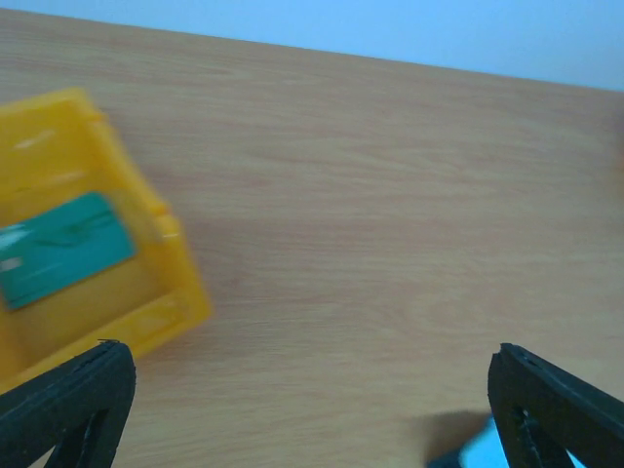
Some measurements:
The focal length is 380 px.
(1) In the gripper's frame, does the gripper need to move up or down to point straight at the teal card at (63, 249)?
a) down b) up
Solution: a)
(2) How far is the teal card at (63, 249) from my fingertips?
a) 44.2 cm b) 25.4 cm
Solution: b)
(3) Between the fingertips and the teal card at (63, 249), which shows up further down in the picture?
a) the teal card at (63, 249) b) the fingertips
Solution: b)
